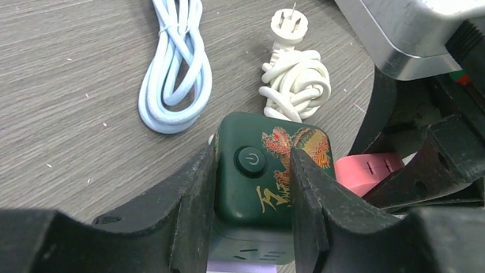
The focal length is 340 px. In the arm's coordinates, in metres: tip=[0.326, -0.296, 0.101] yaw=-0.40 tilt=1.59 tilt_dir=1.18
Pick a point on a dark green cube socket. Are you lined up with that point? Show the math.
Dark green cube socket: at (270, 177)
Spot straight below the gripper: (250, 157)
Gap right in the image ~ 0.008 m
Gap up in the image ~ -0.009 m
Image right, in the arm's axes = (cos(yaw), sin(yaw)) = (cos(-0.40), sin(-0.40)) = (0.921, -0.389)
Image up, in the arm's axes = (-sin(yaw), cos(yaw)) = (0.389, 0.921)
Move = gap right * image right + gap up * image up = 0.008 * (0.921, -0.389) + (-0.009) * (0.389, 0.921) = (0.004, -0.011) m
Goal = tip + move = (0.326, -0.296) + (0.004, -0.011) = (0.330, -0.307) m
Distance to move = sqrt(0.004**2 + (-0.011)**2) = 0.012 m
Lined up (within 0.02 m)? 0.012 < 0.02, so yes
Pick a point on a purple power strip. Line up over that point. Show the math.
Purple power strip: at (216, 267)
Spot straight below the gripper: (250, 157)
Gap right in the image ~ 0.002 m
Gap up in the image ~ -0.028 m
Image right, in the arm's axes = (cos(yaw), sin(yaw)) = (cos(-0.40), sin(-0.40)) = (0.921, -0.389)
Image up, in the arm's axes = (-sin(yaw), cos(yaw)) = (0.389, 0.921)
Move = gap right * image right + gap up * image up = 0.002 * (0.921, -0.389) + (-0.028) * (0.389, 0.921) = (-0.009, -0.027) m
Goal = tip + move = (0.326, -0.296) + (-0.009, -0.027) = (0.317, -0.323) m
Distance to move = sqrt((-0.009)**2 + (-0.027)**2) = 0.028 m
Already lined up (within 0.02 m)? 0.028 >= 0.02, so no
